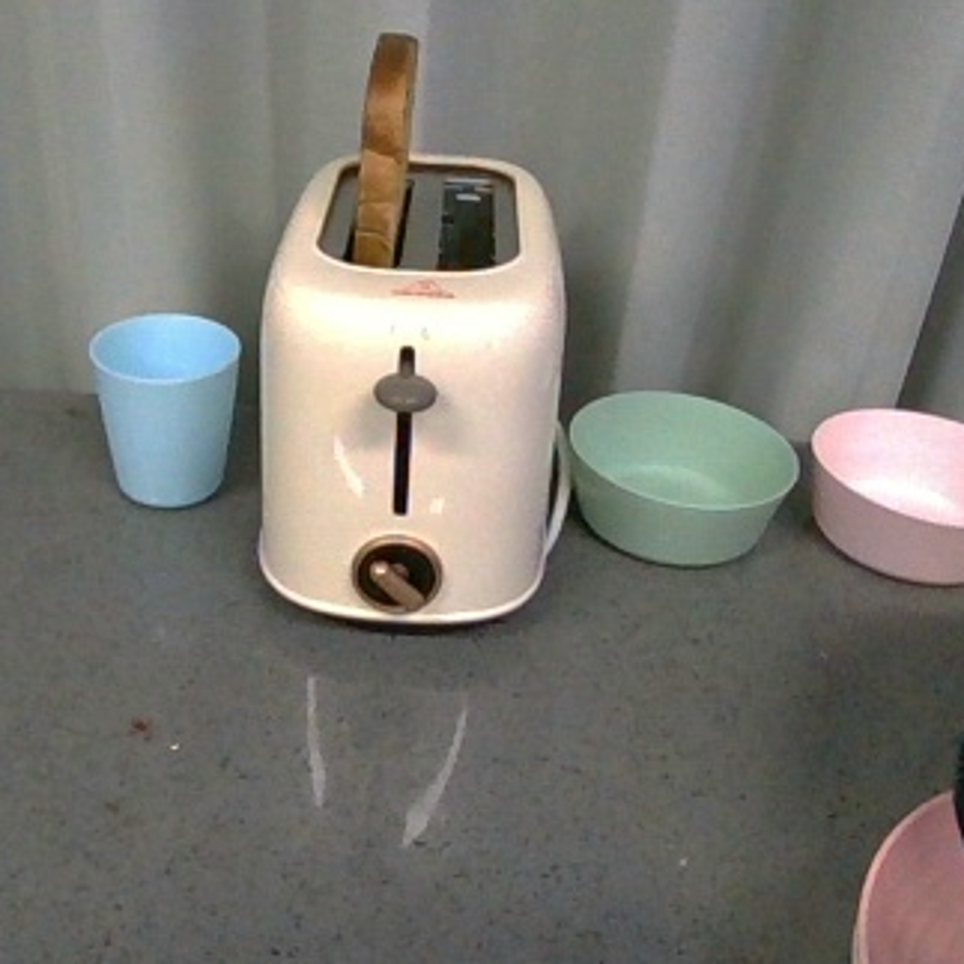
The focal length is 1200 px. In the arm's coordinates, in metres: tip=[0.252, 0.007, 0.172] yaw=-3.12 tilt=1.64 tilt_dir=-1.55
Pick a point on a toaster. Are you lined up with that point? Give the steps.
Toaster: pixel (413, 470)
Going straight down, the gripper lands: below the image
Gap right in the image ≈ 0.020 m
Gap up in the image ≈ 0.371 m
Image right, in the arm's axes = (cos(yaw), sin(yaw)) = (cos(-3.12), sin(-3.12)) = (-1.000, -0.022)
Image up, in the arm's axes = (-sin(yaw), cos(yaw)) = (0.022, -1.000)
Move = gap right · image right + gap up · image up = 0.020 · (-1.000, -0.022) + 0.371 · (0.022, -1.000) = (-0.012, -0.371) m
New position = tip + move = (0.252, 0.007) + (-0.012, -0.371) = (0.240, -0.364) m
Distance to move = √((-0.012)² + (-0.371)²) = 0.371 m
Lined up (within 0.02 m)? 0.371 ≥ 0.02, so no
